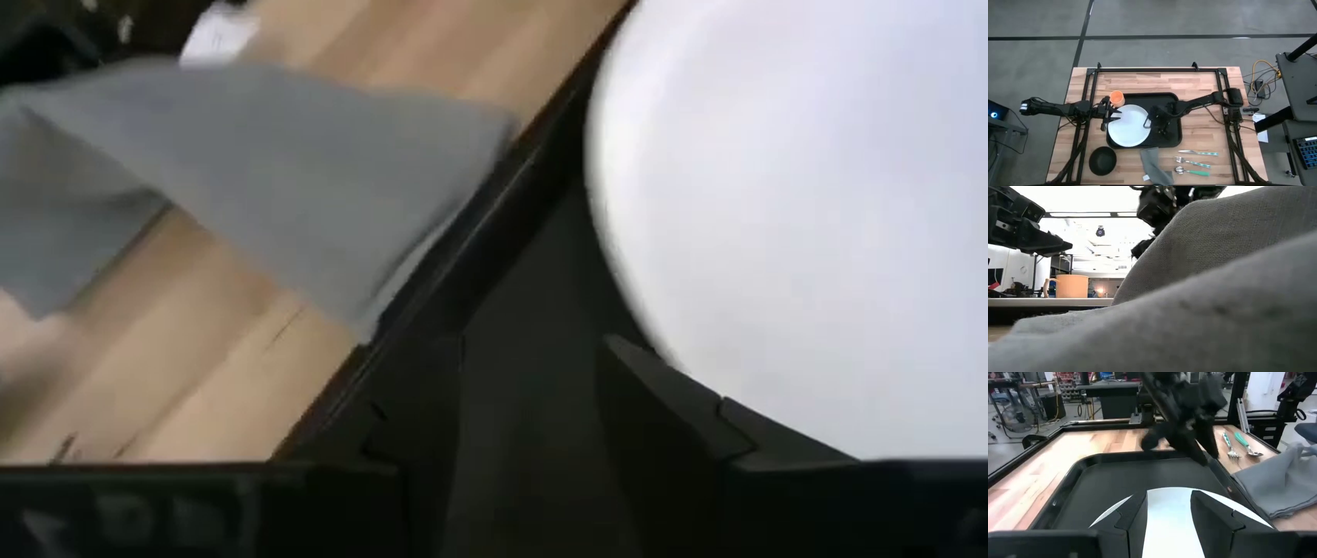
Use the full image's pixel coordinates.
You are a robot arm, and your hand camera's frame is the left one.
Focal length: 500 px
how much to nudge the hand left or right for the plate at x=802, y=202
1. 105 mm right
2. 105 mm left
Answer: 1
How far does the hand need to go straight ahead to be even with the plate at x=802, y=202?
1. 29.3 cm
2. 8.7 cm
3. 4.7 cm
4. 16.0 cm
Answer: 2
